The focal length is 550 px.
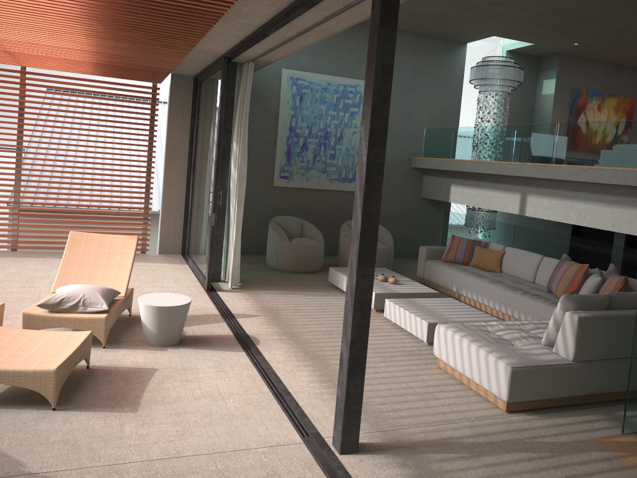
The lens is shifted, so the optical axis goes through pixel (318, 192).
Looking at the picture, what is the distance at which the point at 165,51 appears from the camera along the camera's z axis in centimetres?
583

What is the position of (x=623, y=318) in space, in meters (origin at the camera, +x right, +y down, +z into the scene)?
(2.43, 1.01, 4.39)

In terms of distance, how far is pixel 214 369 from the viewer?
4509mm

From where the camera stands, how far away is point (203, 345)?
5.03 m

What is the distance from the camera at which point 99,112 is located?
1555 cm

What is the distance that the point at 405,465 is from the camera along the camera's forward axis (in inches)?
129

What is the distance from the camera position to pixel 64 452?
314cm

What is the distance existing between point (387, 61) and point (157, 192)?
1009cm

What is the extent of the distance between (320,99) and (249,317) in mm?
4969

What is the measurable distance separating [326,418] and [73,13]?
12.0ft

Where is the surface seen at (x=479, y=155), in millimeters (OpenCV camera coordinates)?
(2651, -606, 9029)

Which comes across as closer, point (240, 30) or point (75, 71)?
point (240, 30)

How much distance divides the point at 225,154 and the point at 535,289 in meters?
4.30

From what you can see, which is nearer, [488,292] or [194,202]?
[488,292]

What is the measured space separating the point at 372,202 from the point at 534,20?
7.05 meters

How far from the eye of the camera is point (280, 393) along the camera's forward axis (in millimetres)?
4128

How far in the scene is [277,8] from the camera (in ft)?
14.6

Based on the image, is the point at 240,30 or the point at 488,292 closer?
the point at 240,30

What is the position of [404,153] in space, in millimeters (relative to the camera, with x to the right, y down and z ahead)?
(1658, -758, 10578)

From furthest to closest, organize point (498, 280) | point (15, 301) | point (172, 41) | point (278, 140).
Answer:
1. point (278, 140)
2. point (498, 280)
3. point (15, 301)
4. point (172, 41)

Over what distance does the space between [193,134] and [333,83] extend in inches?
105

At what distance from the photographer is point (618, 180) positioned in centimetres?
633

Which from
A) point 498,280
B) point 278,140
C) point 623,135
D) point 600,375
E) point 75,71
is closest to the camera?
point 600,375
